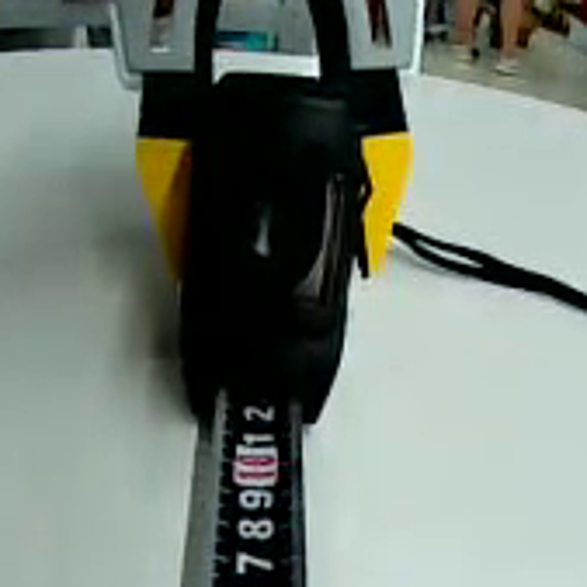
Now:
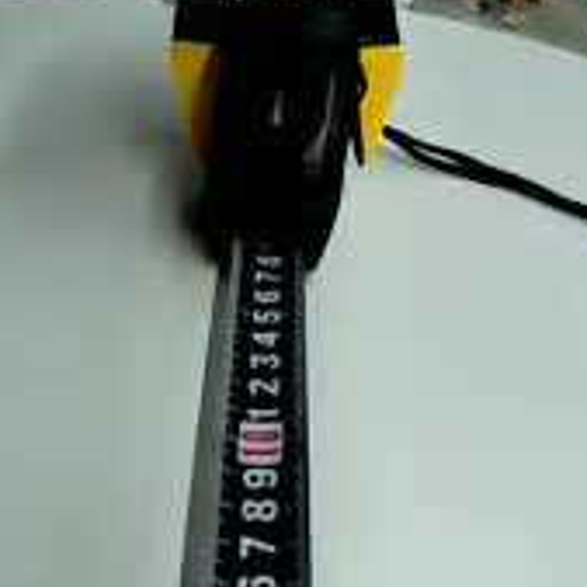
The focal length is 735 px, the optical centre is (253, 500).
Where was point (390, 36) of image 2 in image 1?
[395, 122]
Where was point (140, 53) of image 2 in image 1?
[108, 143]
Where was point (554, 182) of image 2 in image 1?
[581, 280]
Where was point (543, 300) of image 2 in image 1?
[577, 425]
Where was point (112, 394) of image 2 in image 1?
[80, 586]
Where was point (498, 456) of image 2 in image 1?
out of view
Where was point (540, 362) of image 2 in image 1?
[577, 509]
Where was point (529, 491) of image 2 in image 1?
out of view
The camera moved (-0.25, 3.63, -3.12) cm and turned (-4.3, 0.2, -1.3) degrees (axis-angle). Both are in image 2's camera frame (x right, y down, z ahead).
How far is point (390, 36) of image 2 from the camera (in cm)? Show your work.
Same point in image 1: (395, 122)
Lens distortion: too large to triangulate
Estimated depth ≈ 24.0 cm
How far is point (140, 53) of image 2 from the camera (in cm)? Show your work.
Same point in image 1: (108, 143)
Lens distortion: too large to triangulate
Estimated depth ≈ 37.4 cm
